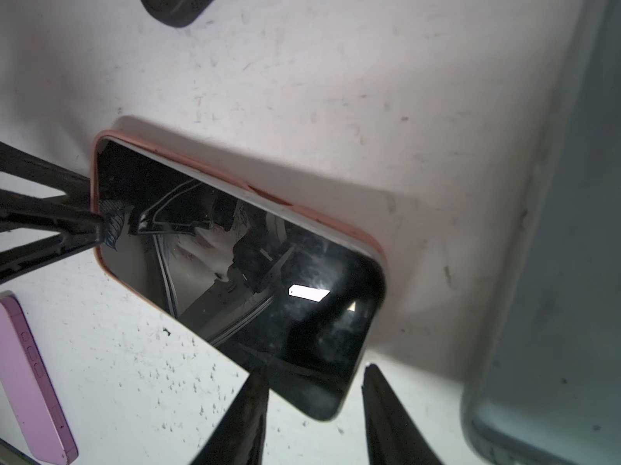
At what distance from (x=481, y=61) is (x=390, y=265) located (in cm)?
6.5

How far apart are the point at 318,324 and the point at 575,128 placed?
0.303 feet

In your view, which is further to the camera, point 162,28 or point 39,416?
point 39,416

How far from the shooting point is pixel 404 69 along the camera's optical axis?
81mm

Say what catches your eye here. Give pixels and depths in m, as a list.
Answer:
- phone (235,257): 0.103 m

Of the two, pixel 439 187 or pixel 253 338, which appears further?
pixel 253 338

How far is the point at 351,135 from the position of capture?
0.091 metres

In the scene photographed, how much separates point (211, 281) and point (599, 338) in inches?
5.23

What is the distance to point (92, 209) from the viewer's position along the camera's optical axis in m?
0.138

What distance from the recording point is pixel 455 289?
0.090 meters

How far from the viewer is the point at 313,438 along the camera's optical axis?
128mm

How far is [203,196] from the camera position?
103mm

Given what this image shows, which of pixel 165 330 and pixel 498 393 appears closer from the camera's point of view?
pixel 498 393

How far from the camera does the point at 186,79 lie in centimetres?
11.1

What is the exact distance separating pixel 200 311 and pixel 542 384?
0.426 ft

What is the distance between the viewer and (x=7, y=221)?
3.97 inches

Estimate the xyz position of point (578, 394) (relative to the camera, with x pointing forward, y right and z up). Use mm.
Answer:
(82, 85, -48)

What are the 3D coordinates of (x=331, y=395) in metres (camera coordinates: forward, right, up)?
(0.097, 0.008, -0.056)
